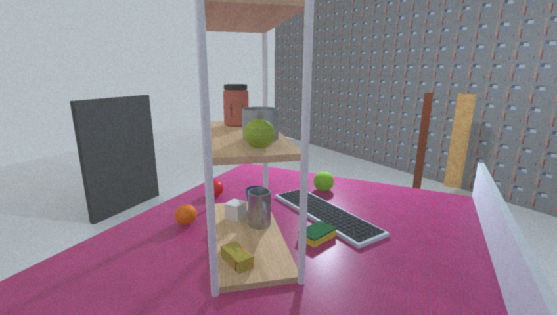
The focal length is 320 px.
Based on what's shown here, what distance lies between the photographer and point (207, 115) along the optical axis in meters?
0.589

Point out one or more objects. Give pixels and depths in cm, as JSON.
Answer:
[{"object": "keyboard", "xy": [336, 218], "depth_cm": 102.4}, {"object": "box", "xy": [237, 256], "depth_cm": 75.7}, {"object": "cube", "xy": [235, 210], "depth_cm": 99.5}, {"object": "jar", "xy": [234, 104], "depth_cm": 93.3}]

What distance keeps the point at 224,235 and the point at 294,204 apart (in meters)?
0.313

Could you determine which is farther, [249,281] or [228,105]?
[228,105]

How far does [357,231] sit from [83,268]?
2.424ft

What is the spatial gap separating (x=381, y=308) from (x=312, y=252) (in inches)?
9.48

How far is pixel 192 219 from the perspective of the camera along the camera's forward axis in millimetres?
994

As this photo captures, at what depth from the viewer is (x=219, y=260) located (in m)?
0.799

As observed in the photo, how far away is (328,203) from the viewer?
113.9 cm

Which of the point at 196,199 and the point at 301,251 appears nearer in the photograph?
the point at 301,251

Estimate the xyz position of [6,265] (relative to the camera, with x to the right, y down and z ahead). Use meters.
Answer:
(-1.772, 0.705, 2.068)

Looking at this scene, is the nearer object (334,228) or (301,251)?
(301,251)

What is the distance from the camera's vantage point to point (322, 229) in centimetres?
93.3

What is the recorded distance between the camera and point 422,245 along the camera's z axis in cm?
90.5

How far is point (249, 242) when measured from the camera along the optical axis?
882mm

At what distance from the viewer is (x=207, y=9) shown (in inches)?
24.55

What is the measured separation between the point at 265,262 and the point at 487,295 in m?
0.508

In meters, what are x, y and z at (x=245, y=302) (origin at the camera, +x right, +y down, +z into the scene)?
(-0.069, 0.310, 0.676)
